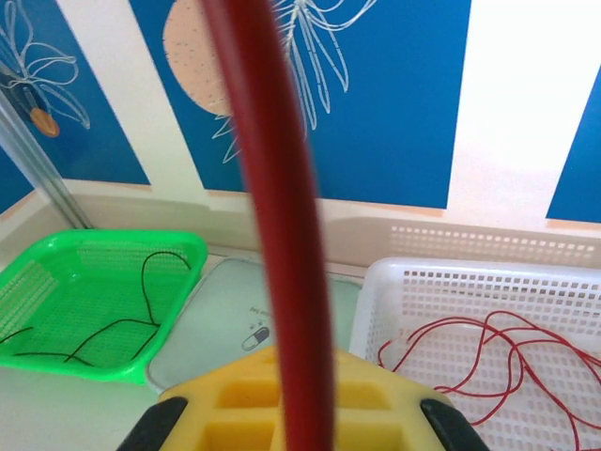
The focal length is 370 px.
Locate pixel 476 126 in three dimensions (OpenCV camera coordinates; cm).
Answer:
(21.3, -11.9, 43.9)

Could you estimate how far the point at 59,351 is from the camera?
0.607 metres

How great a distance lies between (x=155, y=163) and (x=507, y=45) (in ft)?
1.866

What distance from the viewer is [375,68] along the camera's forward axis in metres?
0.433

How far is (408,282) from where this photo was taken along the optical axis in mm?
512

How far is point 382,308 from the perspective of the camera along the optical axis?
1.637 feet

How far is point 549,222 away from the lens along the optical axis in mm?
489

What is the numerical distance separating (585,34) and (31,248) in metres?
0.865

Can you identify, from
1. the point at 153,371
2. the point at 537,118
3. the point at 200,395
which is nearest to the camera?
the point at 200,395

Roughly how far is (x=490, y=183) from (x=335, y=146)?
21.2cm

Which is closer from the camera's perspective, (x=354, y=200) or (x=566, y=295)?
(x=566, y=295)

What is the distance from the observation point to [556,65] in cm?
37.1

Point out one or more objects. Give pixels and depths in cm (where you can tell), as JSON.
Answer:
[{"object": "red cable", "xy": [273, 188]}, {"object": "white basket", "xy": [507, 297], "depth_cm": 48.2}]

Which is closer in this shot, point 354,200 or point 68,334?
point 354,200

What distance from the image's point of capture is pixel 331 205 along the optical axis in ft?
1.970

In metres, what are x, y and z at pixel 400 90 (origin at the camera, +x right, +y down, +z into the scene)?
(0.122, -0.162, 0.441)

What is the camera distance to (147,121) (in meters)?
0.612

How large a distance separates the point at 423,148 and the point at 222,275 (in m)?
0.337
